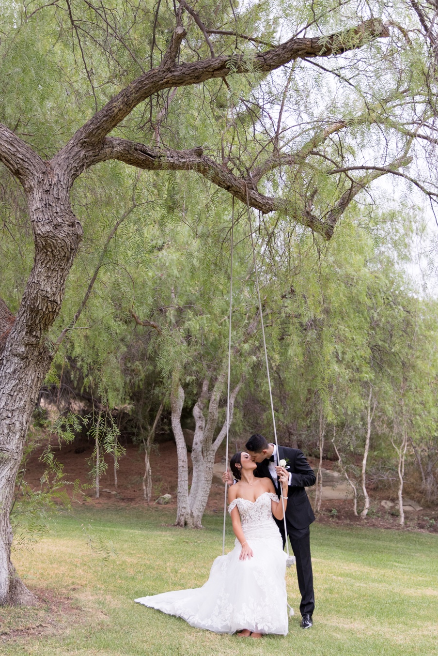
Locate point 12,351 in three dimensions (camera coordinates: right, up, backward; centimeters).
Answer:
(-151, -17, -502)

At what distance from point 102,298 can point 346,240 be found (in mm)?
2841

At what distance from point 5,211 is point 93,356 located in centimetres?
355

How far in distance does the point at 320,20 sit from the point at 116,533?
32.0 feet

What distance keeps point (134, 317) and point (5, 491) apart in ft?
14.3

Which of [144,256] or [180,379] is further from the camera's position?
[180,379]

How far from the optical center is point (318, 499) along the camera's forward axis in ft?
57.7

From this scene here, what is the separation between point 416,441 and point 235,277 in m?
9.86

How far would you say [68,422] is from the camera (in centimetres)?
534

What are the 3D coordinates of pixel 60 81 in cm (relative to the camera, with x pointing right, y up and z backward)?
(-158, 246, -680)

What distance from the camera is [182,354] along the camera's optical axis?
11076 mm

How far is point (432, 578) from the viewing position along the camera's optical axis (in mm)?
9600

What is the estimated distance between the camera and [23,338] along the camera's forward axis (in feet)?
16.4

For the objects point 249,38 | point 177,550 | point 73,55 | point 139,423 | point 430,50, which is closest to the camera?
point 430,50

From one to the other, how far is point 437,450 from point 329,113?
15.4m

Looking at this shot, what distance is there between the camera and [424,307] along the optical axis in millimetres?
13456

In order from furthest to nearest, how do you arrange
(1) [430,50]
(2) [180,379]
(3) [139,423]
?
(3) [139,423] → (2) [180,379] → (1) [430,50]

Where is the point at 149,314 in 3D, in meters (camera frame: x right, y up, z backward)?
(-1.21, 0.24, -11.85)

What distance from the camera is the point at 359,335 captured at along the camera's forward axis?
1175 cm

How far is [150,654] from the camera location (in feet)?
13.6

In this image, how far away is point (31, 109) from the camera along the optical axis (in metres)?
6.43

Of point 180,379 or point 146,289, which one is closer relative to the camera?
point 146,289

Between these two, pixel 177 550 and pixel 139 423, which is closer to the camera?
pixel 177 550
